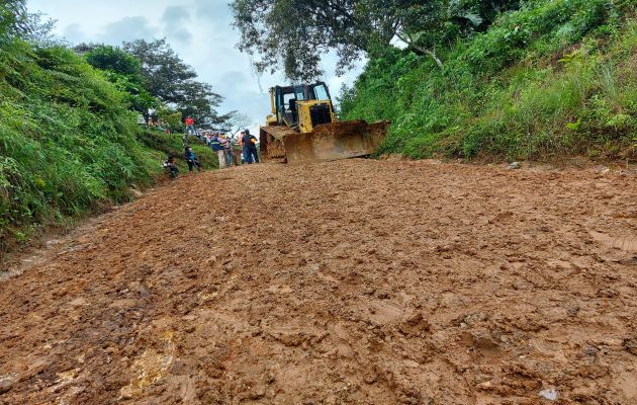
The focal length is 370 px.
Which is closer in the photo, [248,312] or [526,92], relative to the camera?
[248,312]

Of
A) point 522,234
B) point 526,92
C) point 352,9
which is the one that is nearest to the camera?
point 522,234

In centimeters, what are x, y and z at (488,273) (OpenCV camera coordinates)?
(98, 41, 216)

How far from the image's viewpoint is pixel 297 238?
3.16 meters

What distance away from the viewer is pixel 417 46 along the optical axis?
11930mm

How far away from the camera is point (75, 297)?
256cm

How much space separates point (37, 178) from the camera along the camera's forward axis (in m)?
4.48

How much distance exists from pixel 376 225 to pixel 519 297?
1471 mm

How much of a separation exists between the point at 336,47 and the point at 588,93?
1162 cm

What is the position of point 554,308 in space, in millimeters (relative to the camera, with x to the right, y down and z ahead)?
(1114, 498, 1767)

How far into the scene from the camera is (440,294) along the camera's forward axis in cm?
201

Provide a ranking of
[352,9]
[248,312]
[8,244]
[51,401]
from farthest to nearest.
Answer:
1. [352,9]
2. [8,244]
3. [248,312]
4. [51,401]

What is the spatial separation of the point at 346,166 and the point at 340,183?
1931 millimetres

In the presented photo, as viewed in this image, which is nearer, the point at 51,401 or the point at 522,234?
the point at 51,401

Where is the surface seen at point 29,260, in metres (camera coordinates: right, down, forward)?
(-2.79, 0.56, 3.62)

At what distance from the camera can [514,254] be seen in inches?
93.0

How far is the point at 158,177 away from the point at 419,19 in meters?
8.60

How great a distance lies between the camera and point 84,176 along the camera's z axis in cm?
552

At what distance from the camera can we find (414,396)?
137 centimetres

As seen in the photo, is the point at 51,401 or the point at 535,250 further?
the point at 535,250

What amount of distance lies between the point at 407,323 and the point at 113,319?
1.64 meters

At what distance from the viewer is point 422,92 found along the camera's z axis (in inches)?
408

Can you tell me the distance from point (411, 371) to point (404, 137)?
313 inches
